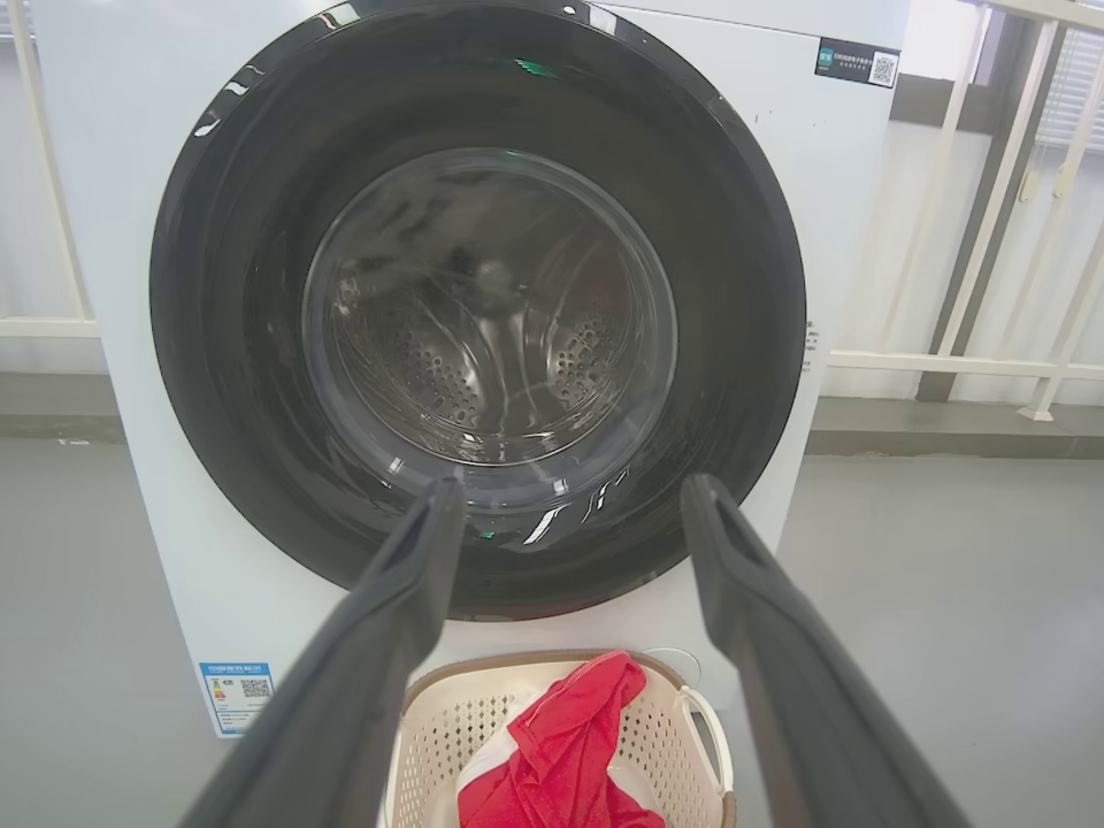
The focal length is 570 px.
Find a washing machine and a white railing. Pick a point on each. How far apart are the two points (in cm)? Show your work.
Washing machine: at (472, 222), depth ≈ 43.0 cm
White railing: at (1064, 366), depth ≈ 150.7 cm
Offset across the image ≈ 143.5 cm
Depth offset = 150.7 - 43.0 = 107.7 cm
Straight-line distance = sqrt(offset across the image^2 + depth offset^2) = sqrt(143.5^2 + 107.7^2) = 179.4 cm
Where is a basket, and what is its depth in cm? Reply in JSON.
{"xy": [660, 768], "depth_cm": 55.4}
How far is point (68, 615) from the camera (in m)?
0.75
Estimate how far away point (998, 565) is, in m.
1.01
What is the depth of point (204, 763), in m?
0.56
